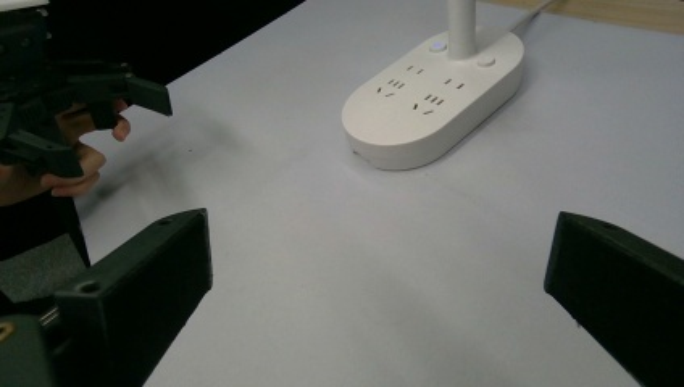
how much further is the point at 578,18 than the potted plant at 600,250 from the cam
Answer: I can't spot any potted plant.
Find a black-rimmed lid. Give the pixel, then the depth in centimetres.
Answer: I don't see a black-rimmed lid.
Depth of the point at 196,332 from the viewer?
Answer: around 24.2 cm
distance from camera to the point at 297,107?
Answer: around 38.5 cm
